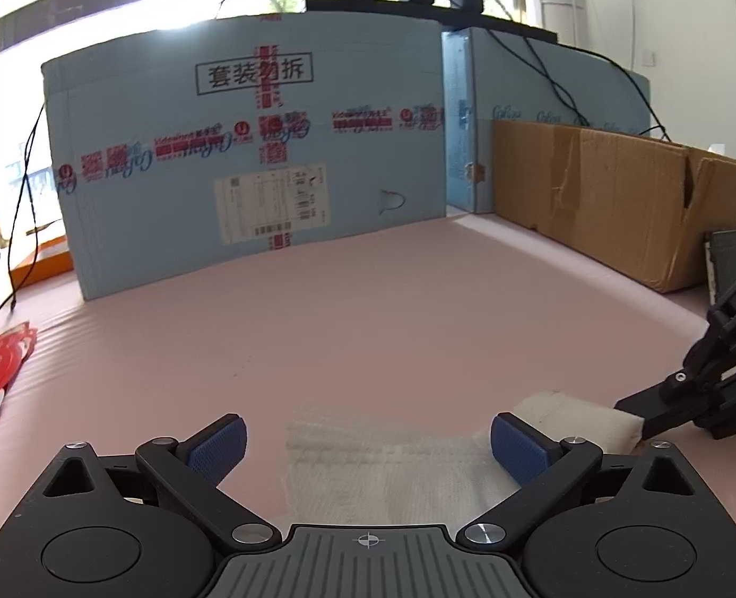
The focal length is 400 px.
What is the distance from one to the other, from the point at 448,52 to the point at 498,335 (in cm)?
45.2

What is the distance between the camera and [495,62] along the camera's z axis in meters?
0.475

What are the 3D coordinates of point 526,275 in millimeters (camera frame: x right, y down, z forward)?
(149, -23, 354)

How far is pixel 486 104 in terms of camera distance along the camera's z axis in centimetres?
49.7

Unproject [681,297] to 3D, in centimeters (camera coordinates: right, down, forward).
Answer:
(30.5, -0.6, 29.8)

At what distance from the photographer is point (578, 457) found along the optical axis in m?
0.085

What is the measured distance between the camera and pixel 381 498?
0.152m

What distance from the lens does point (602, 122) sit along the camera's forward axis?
1.867 ft

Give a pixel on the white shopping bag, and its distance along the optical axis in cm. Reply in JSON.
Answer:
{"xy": [386, 470], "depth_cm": 16.6}

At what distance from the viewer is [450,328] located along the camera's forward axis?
0.276 m

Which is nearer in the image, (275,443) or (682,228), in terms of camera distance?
(275,443)

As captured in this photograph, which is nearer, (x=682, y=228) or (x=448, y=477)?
(x=448, y=477)

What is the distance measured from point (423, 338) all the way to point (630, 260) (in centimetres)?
24.3

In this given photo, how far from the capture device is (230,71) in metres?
0.357

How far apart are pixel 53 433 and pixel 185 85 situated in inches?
13.69

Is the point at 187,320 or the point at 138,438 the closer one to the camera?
the point at 138,438

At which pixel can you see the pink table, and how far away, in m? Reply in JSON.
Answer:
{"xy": [370, 317], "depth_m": 0.298}

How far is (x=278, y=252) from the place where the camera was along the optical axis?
444 millimetres

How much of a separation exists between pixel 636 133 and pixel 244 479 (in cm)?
84.4
